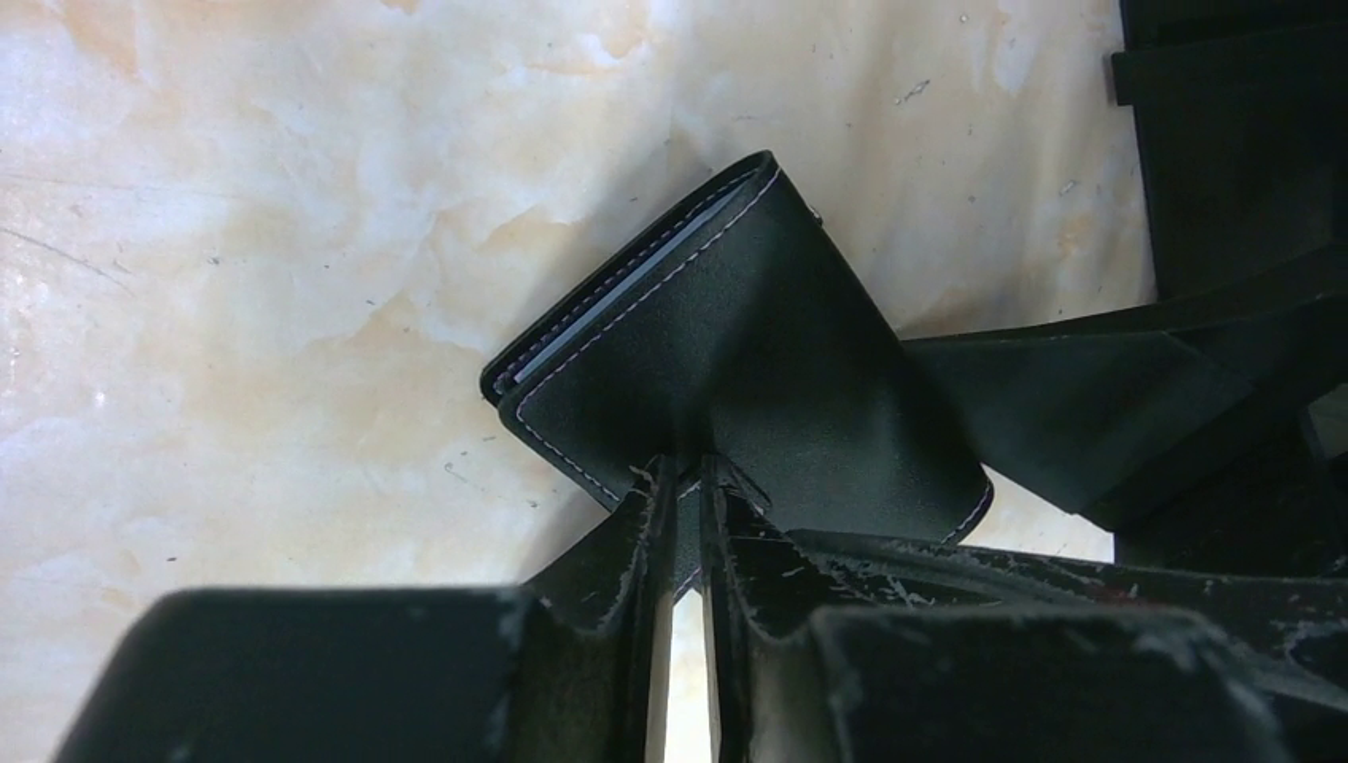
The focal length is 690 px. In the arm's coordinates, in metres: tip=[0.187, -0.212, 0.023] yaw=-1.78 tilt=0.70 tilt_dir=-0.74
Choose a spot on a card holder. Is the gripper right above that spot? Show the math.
Card holder: pixel (717, 348)
Going straight down, the gripper lands at: (685, 470)
Error right in the picture ~ 0.008 m
Error up in the picture ~ 0.026 m
Picture right, in the arm's axes = (cos(yaw), sin(yaw)) = (cos(-1.78), sin(-1.78)) = (-0.208, -0.978)
Picture up, in the arm's axes = (-sin(yaw), cos(yaw)) = (0.978, -0.208)
Move = error right * picture right + error up * picture up = 0.008 * (-0.208, -0.978) + 0.026 * (0.978, -0.208) = (0.024, -0.013) m
New position = tip + move = (0.187, -0.212) + (0.024, -0.013) = (0.211, -0.225) m
Distance to move = sqrt(0.024**2 + (-0.013)**2) = 0.027 m
Lined up (within 0.02 m)? 0.027 >= 0.02, so no
